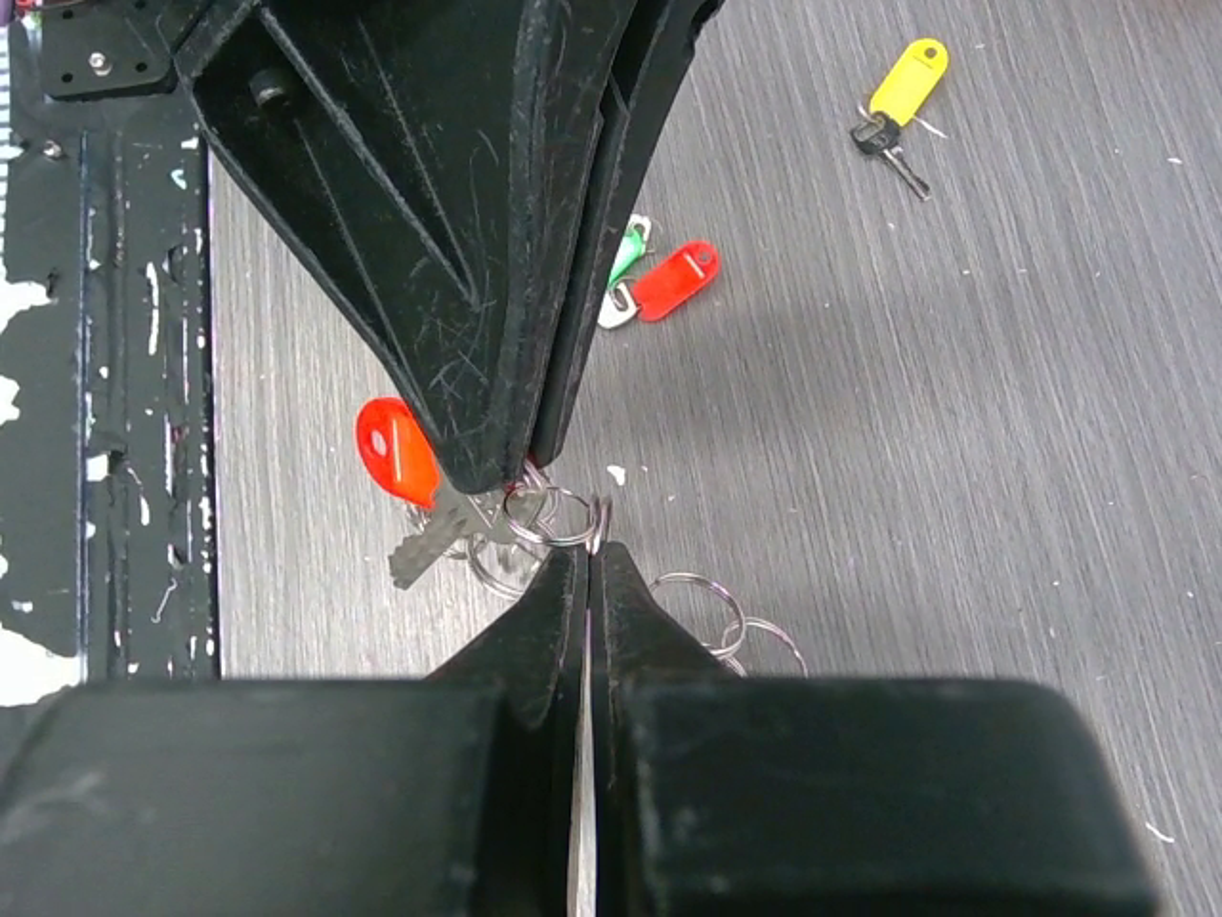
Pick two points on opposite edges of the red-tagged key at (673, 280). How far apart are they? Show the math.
Real span ~ 4.6 cm
Opposite edges: (639, 307), (715, 249)
Apparent span = sqrt((715 - 639)**2 + (307 - 249)**2) = 96 px
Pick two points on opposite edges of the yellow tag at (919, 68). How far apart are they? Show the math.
Real span ~ 4.5 cm
Opposite edges: (888, 113), (939, 42)
Apparent span = sqrt((939 - 888)**2 + (113 - 42)**2) = 87 px
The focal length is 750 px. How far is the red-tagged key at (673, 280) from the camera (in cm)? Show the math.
Depth = focal length * real span / apparent span = 750 * 4.6 / 96 = 35.9 cm
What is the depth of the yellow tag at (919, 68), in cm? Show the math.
Depth = focal length * real span / apparent span = 750 * 4.5 / 87 = 38.8 cm
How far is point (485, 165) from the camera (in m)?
0.105
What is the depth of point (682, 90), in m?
0.391
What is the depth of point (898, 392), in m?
0.353
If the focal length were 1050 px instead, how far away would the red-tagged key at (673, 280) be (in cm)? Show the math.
Depth = focal length * real span / apparent span = 1050 * 4.6 / 96 = 50.3 cm
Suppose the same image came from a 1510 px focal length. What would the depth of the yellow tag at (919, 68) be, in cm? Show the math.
Depth = focal length * real span / apparent span = 1510 * 4.5 / 87 = 78.1 cm
